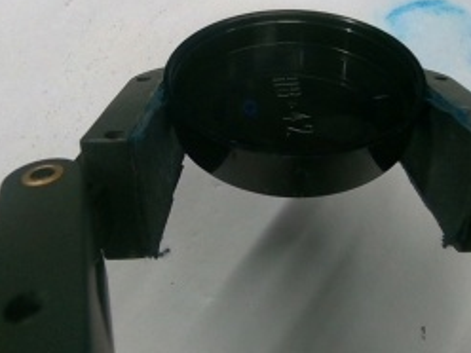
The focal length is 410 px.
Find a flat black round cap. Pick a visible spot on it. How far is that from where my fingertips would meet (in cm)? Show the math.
Where the fingertips would meet: pixel (286, 107), depth ~ 10.8 cm
Flat black round cap: pixel (295, 101), depth ~ 9.6 cm
Forward = object depth - fingertip depth = 9.6 - 10.8 = -1.2 cm
Right of the fingertips ~ 0.2 cm
Down from the fingertips ~ -0.1 cm
Total distance = sqrt(forward**2 + right**2 + down**2) = sqrt((-1.2)**2 + 0.2**2 + (-0.1)**2) = 1.2 cm
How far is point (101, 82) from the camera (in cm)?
17.2
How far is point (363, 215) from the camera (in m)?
0.132
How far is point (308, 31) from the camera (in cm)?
9.8
